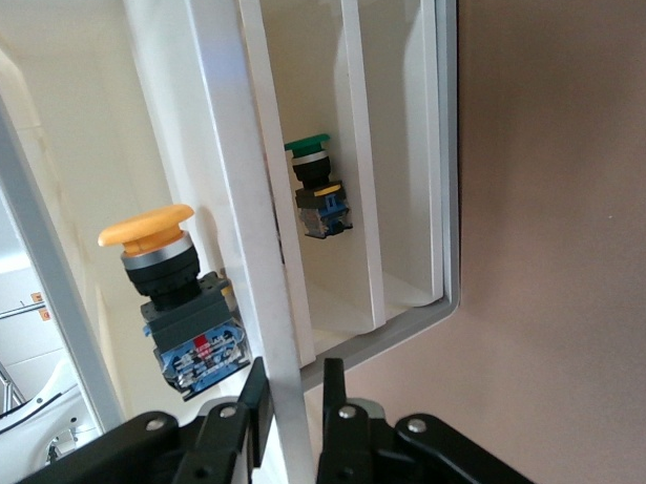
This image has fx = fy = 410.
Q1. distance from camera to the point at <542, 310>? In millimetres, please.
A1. Around 293 mm.

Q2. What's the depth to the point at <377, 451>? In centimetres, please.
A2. It's 11 cm away.

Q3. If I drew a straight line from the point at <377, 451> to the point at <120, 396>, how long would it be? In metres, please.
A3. 0.19 m

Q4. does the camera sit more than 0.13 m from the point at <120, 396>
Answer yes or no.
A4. Yes

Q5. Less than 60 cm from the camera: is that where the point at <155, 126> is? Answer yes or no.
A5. Yes

